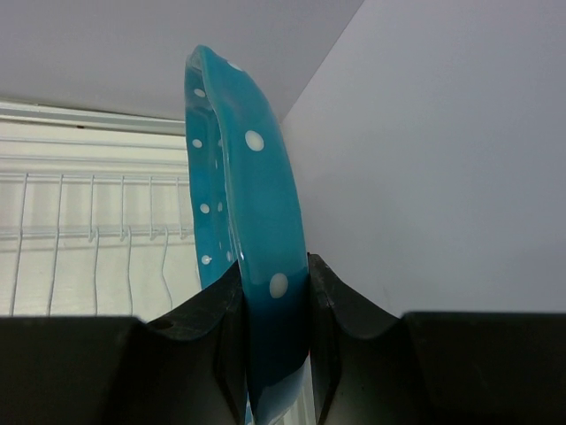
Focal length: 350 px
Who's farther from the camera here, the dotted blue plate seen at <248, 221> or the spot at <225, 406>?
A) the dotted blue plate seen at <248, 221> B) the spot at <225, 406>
A)
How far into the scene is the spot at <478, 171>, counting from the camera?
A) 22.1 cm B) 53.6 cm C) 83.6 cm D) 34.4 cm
A)
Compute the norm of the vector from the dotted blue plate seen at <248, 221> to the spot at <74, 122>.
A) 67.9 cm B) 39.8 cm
B)
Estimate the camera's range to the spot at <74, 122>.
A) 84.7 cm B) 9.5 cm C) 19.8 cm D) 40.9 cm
D)
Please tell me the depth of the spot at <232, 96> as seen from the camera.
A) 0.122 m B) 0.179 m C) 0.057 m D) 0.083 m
A)
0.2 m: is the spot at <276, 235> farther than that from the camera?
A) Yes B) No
B)
